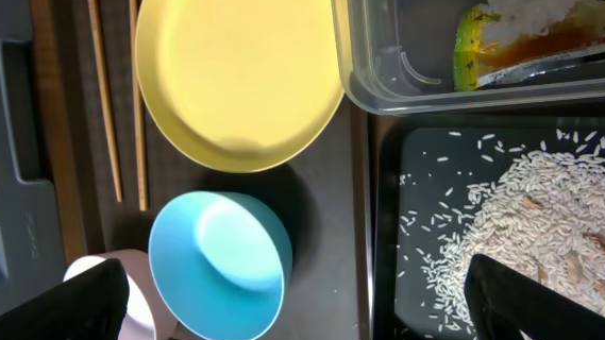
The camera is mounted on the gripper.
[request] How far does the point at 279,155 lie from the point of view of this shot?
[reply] approximately 26.5 cm
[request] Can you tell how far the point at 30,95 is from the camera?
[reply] approximately 36.0 cm
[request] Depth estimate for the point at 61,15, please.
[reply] approximately 33.4 cm
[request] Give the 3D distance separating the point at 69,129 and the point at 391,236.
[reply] approximately 34.2 cm
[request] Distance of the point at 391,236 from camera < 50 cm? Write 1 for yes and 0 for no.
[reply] 1
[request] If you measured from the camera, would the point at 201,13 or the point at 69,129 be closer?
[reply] the point at 201,13
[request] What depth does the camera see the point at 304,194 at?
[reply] approximately 27.1 cm
